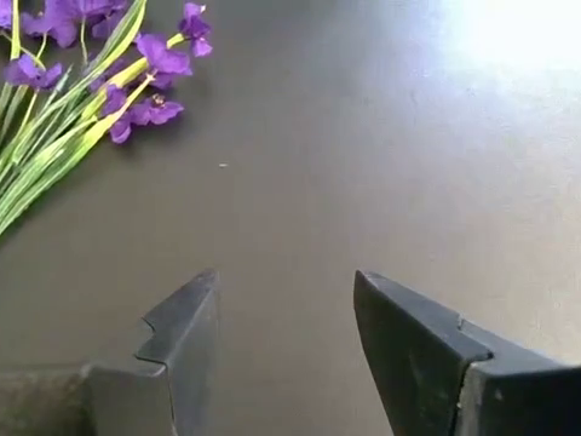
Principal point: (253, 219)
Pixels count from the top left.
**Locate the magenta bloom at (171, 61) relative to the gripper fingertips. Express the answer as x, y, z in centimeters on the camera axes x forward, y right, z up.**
(12.7, -6.4, 11.4)

